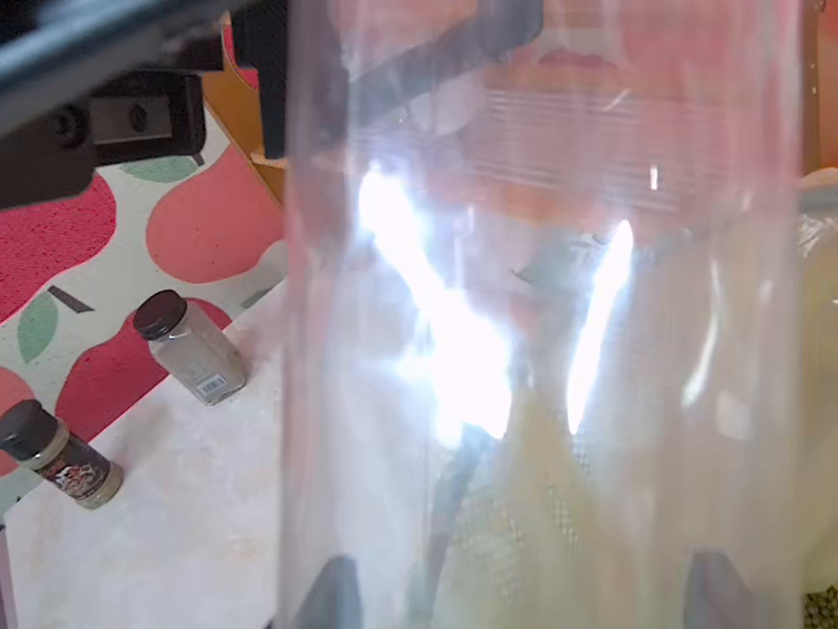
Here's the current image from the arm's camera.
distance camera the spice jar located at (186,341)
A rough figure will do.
58 cm
